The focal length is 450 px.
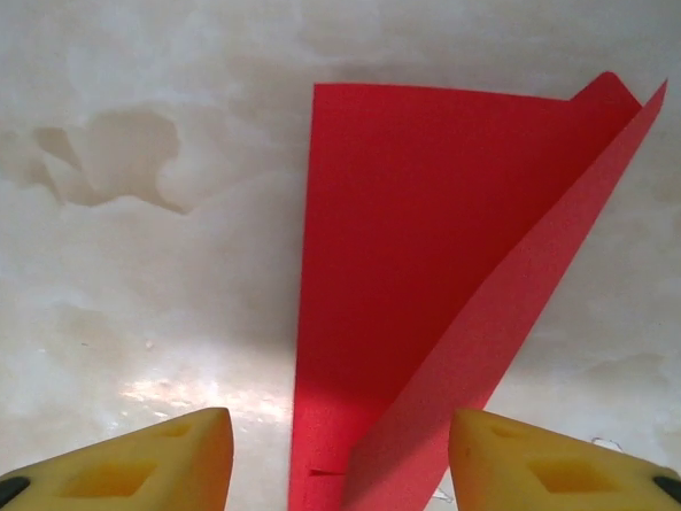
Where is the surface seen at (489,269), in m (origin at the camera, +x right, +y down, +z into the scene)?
(0.039, 0.004, 0.119)

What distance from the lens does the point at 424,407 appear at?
12.3 cm

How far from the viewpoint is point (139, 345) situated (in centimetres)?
12.9

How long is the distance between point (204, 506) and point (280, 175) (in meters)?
0.078

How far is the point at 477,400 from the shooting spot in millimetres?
125

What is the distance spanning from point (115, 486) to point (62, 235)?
0.079 m

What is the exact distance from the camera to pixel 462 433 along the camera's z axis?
3.35 inches

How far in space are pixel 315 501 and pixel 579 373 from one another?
8.4 cm

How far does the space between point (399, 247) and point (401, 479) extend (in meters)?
0.066

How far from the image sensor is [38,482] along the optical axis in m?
0.063

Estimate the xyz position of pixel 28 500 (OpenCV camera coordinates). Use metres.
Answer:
(-0.042, 0.033, 0.059)

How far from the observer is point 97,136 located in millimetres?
120

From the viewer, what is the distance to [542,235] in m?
0.117

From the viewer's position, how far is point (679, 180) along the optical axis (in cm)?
11.5

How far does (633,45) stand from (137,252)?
0.138 metres

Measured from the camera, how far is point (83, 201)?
12.3cm

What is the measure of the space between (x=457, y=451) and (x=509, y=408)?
0.144 feet

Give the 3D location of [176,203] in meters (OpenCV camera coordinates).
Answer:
(-0.044, -0.014, 0.122)
